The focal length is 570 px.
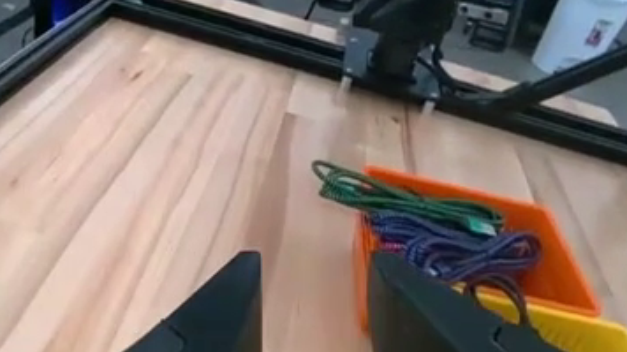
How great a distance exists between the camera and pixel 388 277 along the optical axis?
0.094 m

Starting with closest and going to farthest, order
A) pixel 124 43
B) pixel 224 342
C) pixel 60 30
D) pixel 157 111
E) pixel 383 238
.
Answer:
pixel 224 342, pixel 383 238, pixel 157 111, pixel 60 30, pixel 124 43

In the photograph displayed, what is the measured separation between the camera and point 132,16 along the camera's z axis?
2.330 ft

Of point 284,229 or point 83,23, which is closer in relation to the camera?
point 284,229

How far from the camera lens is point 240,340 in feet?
0.243

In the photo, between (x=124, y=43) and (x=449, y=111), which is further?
(x=449, y=111)

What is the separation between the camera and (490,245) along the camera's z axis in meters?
0.396

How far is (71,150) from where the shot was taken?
47.0cm

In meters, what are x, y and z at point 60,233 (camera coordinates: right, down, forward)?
(-0.180, 0.041, 0.392)

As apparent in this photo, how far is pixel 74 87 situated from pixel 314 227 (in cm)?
28.3

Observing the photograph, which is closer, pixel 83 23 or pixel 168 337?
pixel 168 337

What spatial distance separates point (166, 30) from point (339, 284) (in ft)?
1.443

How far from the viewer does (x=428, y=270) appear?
0.336 m

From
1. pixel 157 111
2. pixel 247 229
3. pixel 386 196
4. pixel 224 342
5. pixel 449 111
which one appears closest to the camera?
pixel 224 342

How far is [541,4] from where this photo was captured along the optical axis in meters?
3.802

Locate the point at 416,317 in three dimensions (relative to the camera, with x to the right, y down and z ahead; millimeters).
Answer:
(14, 19, 79)

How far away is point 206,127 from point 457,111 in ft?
1.119

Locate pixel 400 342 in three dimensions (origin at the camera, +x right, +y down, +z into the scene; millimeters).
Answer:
(13, 25, 87)

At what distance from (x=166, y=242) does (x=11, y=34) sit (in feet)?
7.655

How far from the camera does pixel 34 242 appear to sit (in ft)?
1.243

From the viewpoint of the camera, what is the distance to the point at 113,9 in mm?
701

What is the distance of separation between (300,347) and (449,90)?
467mm

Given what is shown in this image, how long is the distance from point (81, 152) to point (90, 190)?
0.175 ft
